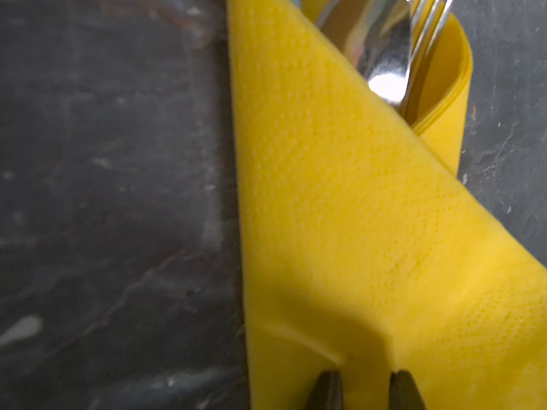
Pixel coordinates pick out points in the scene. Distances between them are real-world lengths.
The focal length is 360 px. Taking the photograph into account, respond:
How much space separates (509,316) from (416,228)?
1.70 inches

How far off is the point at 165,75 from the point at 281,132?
0.072 feet

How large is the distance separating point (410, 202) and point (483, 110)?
0.266ft

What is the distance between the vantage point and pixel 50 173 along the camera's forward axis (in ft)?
0.216

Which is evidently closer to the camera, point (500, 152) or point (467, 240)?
point (467, 240)

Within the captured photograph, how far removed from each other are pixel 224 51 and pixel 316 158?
2.6 cm

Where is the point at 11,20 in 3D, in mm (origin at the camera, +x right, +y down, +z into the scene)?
(-35, -24, 59)

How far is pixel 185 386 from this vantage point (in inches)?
3.40

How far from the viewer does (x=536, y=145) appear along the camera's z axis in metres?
0.166

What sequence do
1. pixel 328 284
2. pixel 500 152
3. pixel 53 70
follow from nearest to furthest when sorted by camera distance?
1. pixel 53 70
2. pixel 328 284
3. pixel 500 152

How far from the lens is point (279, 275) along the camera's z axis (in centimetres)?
8.3

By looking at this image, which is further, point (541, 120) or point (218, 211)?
point (541, 120)

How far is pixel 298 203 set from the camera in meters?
0.078

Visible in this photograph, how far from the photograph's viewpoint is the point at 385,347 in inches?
3.57

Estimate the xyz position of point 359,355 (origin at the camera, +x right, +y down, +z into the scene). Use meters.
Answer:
(0.022, 0.035, 0.090)

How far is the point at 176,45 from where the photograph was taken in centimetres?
7.0

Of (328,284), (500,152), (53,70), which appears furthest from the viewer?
(500,152)

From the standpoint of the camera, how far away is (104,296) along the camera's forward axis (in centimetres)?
7.4

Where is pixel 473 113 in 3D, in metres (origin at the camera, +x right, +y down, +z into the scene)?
(0.077, -0.033, 0.126)

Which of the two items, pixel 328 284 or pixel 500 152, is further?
pixel 500 152

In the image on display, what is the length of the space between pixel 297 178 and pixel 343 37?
29 mm

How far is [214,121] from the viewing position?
0.250ft

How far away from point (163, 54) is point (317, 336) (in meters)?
0.064
